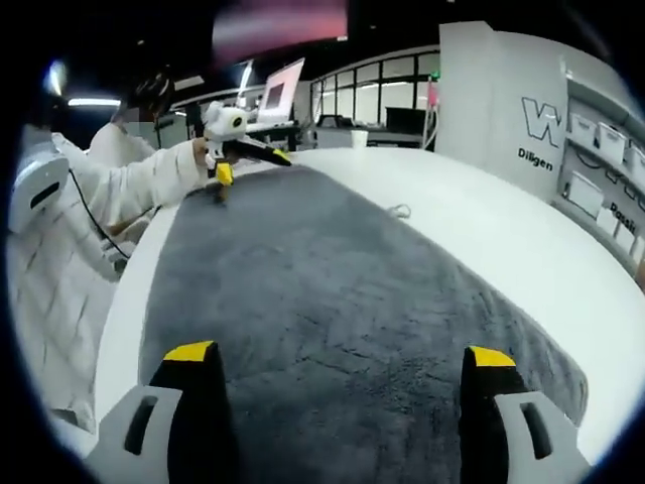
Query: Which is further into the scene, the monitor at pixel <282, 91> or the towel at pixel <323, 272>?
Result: That's the monitor.
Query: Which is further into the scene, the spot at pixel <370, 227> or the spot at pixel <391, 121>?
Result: That's the spot at pixel <391, 121>.
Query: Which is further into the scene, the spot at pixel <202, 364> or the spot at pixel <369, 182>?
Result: That's the spot at pixel <369, 182>.
